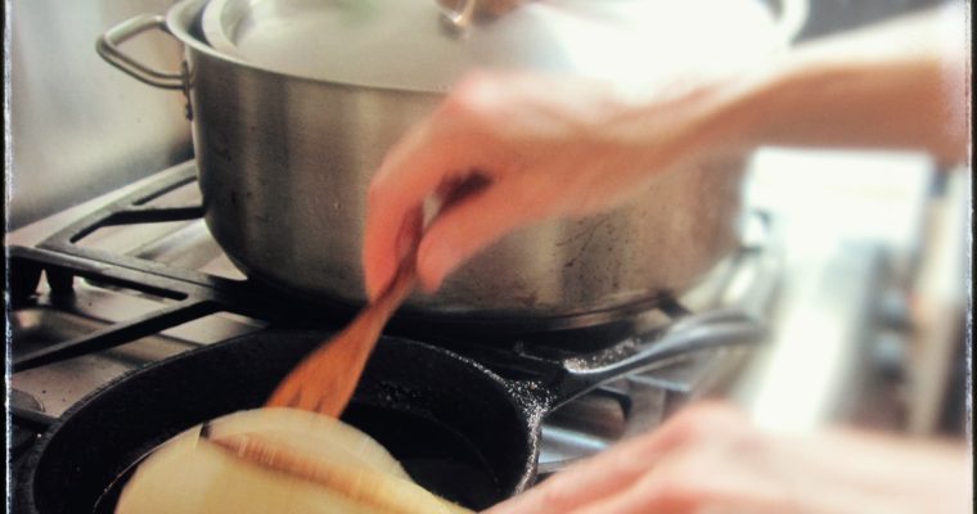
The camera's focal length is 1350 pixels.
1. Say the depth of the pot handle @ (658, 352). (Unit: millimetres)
The depth of the pot handle @ (658, 352) is 735 millimetres.
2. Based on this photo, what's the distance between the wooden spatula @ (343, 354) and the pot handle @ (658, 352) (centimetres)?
The pot handle @ (658, 352) lies at a distance from the wooden spatula @ (343, 354) of about 17.4 centimetres.
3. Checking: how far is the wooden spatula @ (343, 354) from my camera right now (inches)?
The camera sees the wooden spatula @ (343, 354) at a depth of 26.8 inches.
